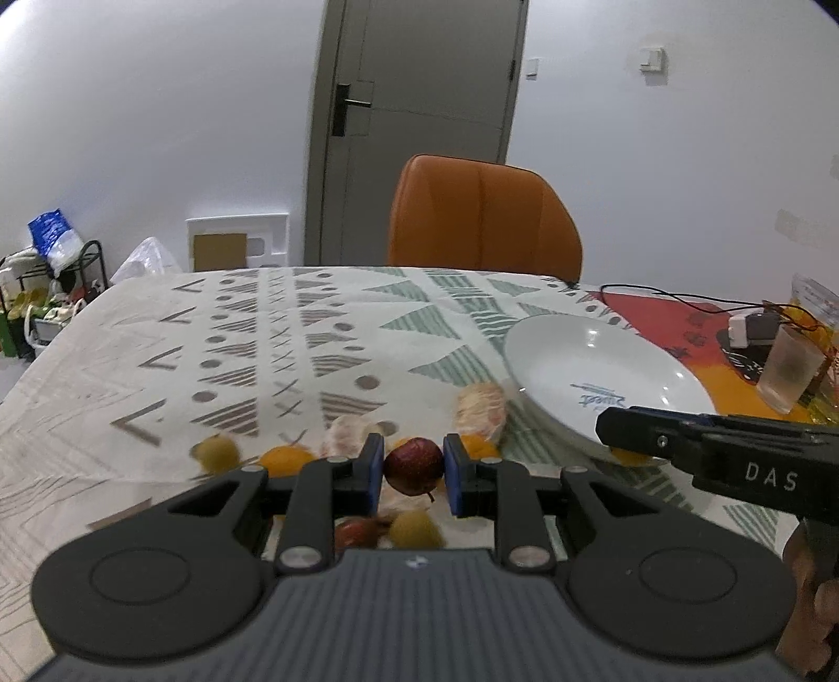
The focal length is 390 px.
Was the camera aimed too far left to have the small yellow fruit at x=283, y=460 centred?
No
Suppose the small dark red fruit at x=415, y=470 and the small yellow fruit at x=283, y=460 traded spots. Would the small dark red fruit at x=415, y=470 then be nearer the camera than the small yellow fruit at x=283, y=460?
No
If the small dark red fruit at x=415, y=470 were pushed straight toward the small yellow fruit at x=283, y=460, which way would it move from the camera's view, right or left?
Left
